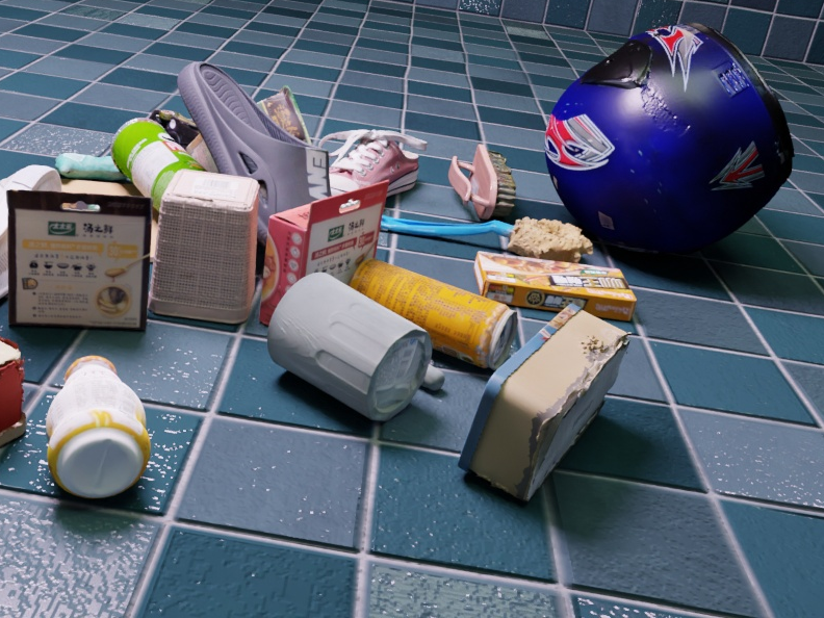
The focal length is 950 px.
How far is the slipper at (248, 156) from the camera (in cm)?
94.6
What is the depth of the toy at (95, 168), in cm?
112.6
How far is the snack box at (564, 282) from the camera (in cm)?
97.8
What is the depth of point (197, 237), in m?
0.810
